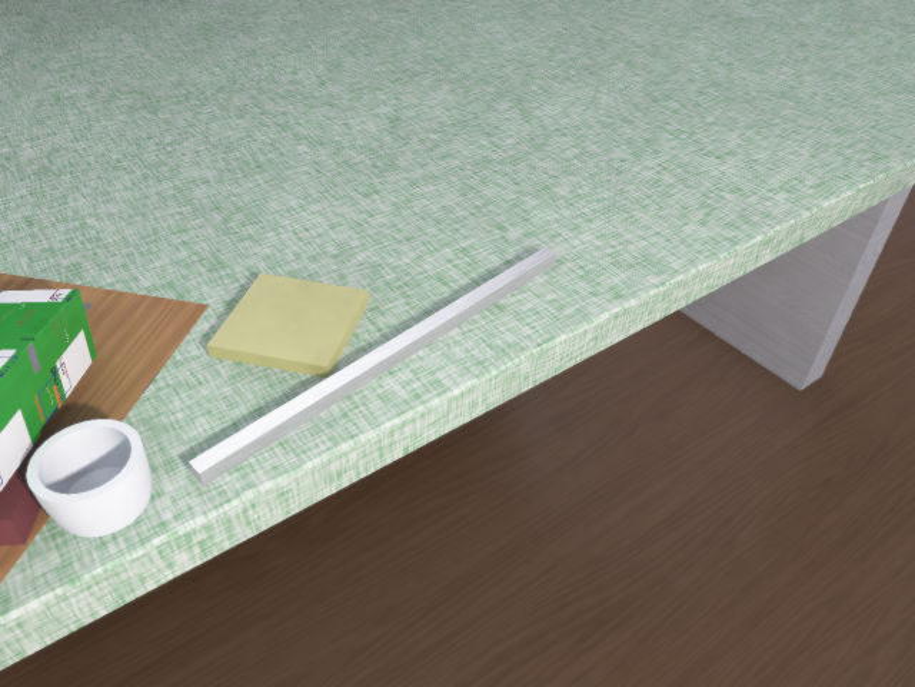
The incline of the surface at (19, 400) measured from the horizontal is 90°.
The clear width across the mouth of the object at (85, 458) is 4 centimeters.
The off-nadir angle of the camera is 49°.
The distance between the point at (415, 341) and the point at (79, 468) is 17 centimeters.
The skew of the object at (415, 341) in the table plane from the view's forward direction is 44°.
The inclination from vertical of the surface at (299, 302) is 90°.
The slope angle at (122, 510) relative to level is 83°.
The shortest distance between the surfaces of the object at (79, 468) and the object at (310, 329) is 7 centimeters.
